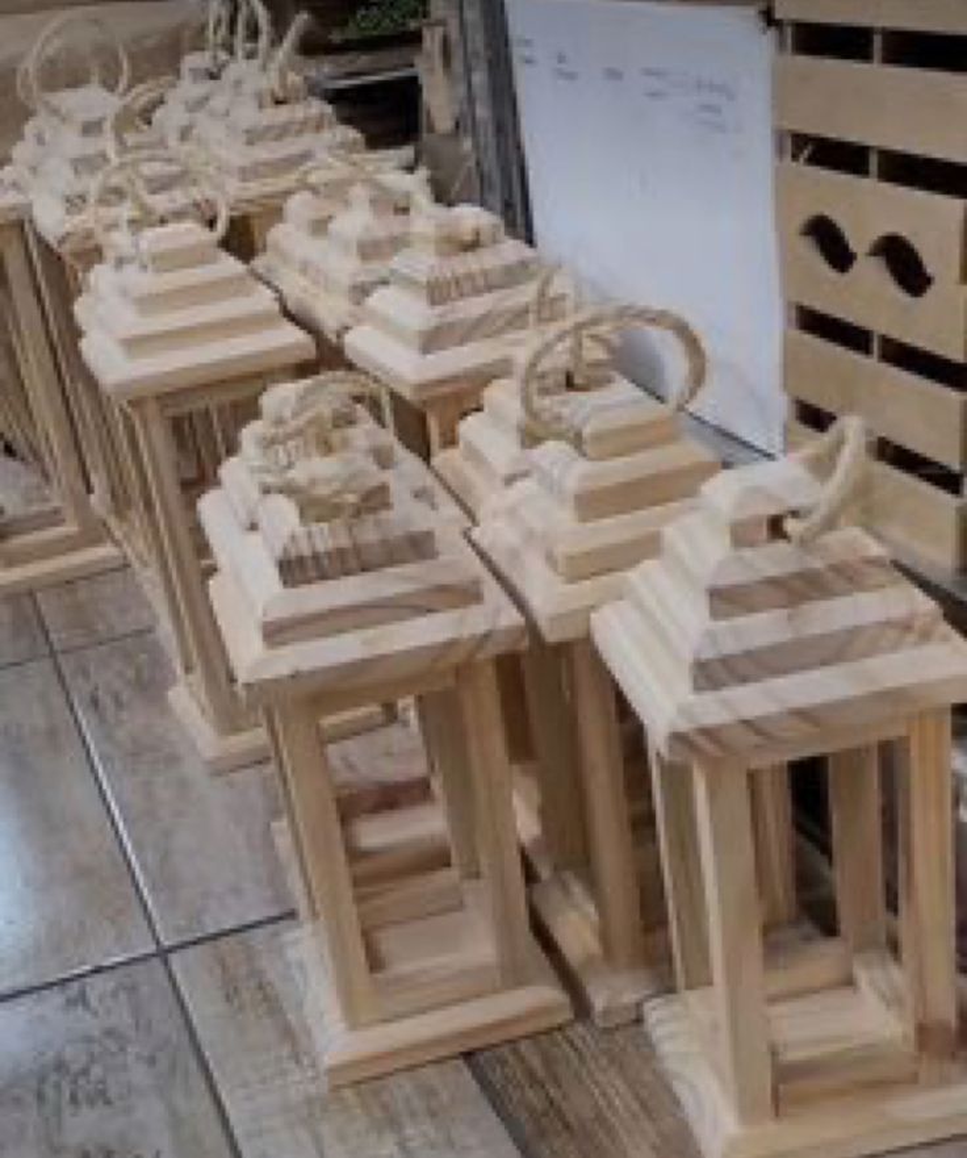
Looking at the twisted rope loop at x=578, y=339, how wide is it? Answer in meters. About 0.105 meters.
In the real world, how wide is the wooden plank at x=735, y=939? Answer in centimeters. About 2.8 centimeters.
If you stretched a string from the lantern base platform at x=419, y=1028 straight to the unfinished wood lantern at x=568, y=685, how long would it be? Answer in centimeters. About 22.7 centimeters.
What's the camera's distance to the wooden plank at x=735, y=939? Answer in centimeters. About 139.0 centimeters.
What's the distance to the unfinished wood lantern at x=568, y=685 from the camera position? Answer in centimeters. About 154.8 centimeters.
